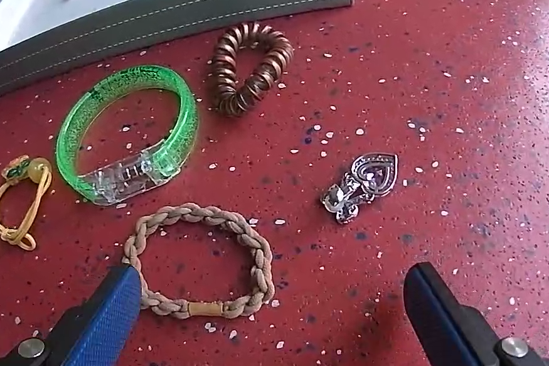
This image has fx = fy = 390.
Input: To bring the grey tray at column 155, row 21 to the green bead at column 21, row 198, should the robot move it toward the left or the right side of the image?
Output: left
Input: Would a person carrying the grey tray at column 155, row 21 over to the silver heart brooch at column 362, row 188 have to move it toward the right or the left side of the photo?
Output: right
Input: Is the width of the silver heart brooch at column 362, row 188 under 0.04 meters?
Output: yep
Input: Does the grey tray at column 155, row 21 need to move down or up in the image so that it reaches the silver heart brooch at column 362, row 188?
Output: down
